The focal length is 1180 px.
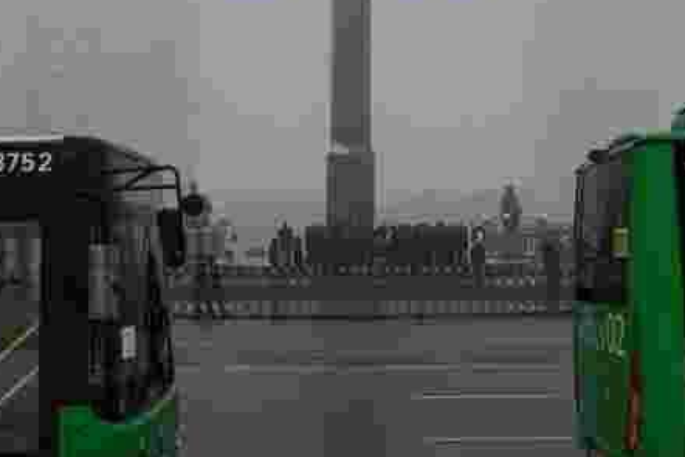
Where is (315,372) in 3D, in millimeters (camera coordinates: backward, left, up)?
(-17882, 403, -2127)

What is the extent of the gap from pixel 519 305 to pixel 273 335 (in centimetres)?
779

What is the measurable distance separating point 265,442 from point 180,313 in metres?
17.4

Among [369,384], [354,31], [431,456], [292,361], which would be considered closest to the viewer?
[431,456]

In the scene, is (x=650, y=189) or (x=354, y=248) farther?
(x=354, y=248)

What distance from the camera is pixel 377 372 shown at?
699 inches

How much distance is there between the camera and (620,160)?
8.09 m

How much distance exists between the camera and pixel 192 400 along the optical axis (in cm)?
1518

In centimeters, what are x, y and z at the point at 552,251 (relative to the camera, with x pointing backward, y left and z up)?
(-3001, -531, -57)

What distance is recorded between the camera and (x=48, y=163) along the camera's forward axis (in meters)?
8.09

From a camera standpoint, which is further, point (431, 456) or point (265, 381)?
point (265, 381)

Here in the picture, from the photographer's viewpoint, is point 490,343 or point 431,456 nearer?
point 431,456

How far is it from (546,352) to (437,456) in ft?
29.7

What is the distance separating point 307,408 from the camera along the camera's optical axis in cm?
1443

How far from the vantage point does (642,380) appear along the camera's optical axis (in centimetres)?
760

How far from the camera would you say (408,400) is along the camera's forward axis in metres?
15.0

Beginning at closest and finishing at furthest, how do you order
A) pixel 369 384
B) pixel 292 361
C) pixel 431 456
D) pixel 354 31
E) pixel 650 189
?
pixel 650 189, pixel 431 456, pixel 369 384, pixel 292 361, pixel 354 31

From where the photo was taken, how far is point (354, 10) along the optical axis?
4149cm

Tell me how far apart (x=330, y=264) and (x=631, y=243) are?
2837 cm

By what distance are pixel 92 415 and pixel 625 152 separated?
394 centimetres

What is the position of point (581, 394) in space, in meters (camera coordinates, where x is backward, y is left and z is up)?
(-9.45, -1.88, -1.29)

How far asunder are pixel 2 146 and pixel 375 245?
94.2 feet

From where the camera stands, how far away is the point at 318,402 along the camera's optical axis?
1490 cm
